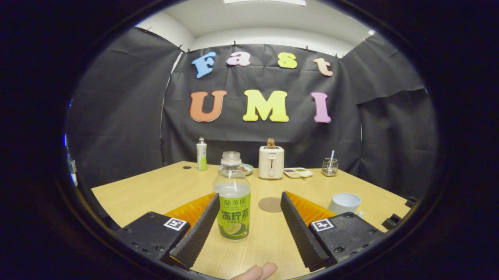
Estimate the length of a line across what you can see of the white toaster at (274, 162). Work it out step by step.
Physical span ≈ 12.7 cm
Edges: (259, 162), (284, 162)
Span in pixels = 284 - 259 = 25 px
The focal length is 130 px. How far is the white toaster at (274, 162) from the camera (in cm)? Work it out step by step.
Depth = focal length × physical span / span in pixels = 130 × 12.7 / 25 = 66.0 cm
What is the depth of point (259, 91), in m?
0.949
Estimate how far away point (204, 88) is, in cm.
95.4
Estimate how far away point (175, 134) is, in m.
0.925
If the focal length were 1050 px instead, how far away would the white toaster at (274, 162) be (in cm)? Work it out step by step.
Depth = focal length × physical span / span in pixels = 1050 × 12.7 / 25 = 533.4 cm
